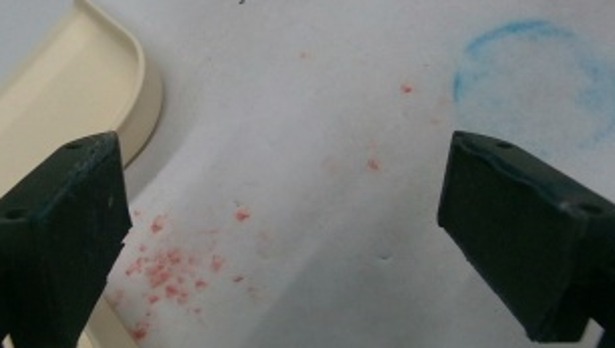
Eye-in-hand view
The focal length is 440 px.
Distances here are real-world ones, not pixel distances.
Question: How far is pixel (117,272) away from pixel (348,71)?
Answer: 10.9 cm

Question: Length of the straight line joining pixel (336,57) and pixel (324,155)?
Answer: 4.0 cm

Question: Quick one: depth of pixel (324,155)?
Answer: 14.8 cm

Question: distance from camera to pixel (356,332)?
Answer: 12.2 cm

